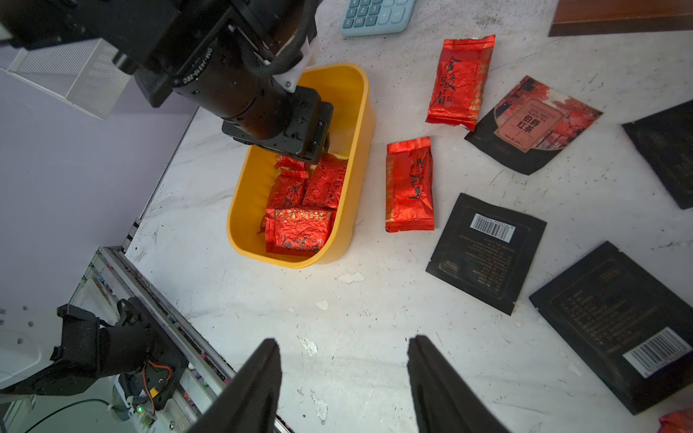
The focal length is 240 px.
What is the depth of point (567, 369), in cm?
19.4
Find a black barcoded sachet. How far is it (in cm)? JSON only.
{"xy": [624, 322], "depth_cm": 18.6}
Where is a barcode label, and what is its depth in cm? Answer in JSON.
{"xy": [496, 229], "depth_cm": 23.8}
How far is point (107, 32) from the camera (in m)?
0.121
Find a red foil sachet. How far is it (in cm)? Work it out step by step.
Location: (465, 55)
Opposite edges: (437, 73), (484, 84)
Apparent size = √((484 - 437)² + (84 - 73)²) = 48 px
Physical size ≈ 5.2 cm
Distance from the camera = focal length · physical size / apparent size = 240 · 5.2 / 48 = 26.0 cm
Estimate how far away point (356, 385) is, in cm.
25.4
